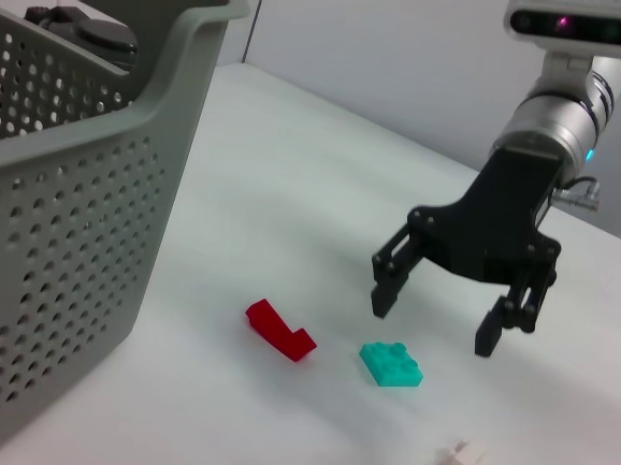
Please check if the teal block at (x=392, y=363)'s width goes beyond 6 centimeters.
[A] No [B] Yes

[A] No

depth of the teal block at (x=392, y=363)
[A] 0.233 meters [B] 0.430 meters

[B] 0.430 meters

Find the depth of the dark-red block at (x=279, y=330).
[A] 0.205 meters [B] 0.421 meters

[B] 0.421 meters

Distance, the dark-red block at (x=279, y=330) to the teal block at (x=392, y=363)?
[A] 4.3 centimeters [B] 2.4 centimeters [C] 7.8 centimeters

[C] 7.8 centimeters

